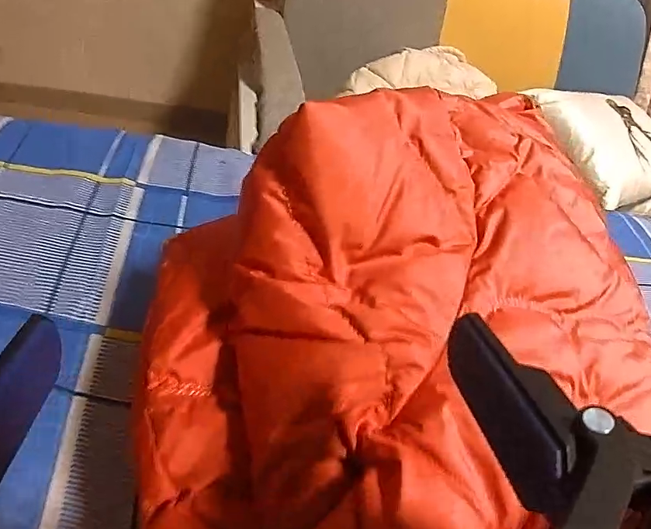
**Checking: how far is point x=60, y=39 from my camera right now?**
47.6 inches

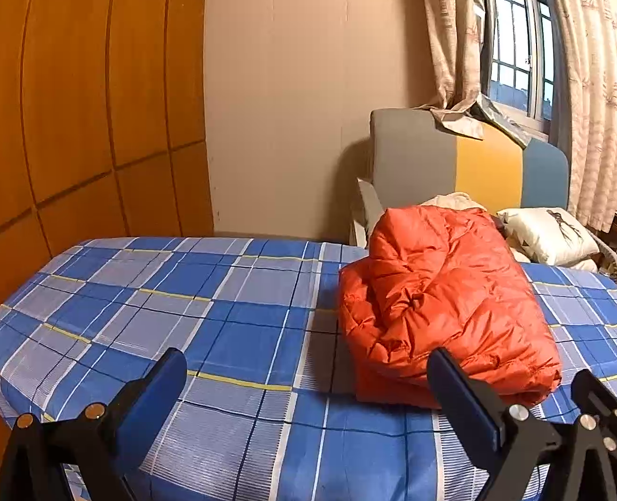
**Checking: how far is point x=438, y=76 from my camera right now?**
42.7 inches

